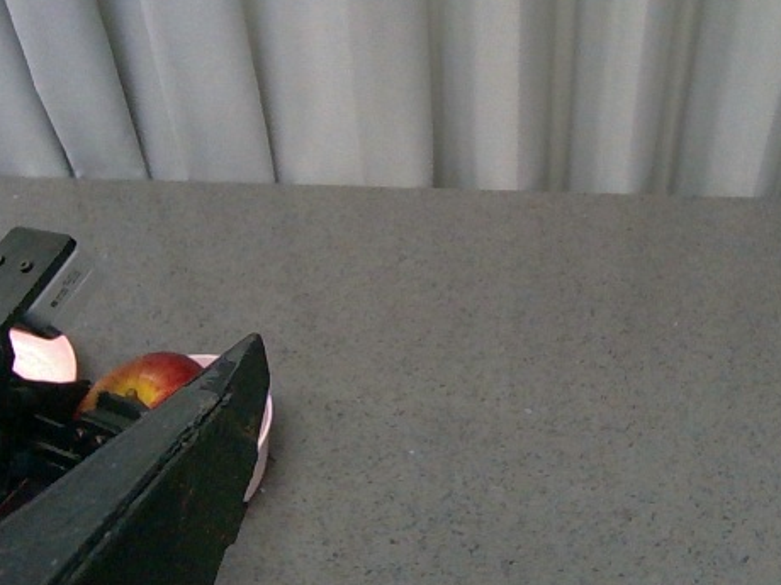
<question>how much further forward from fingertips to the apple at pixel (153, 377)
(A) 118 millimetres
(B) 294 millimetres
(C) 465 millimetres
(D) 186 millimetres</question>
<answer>(D) 186 millimetres</answer>
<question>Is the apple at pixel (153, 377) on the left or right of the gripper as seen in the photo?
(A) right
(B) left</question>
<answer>(B) left</answer>
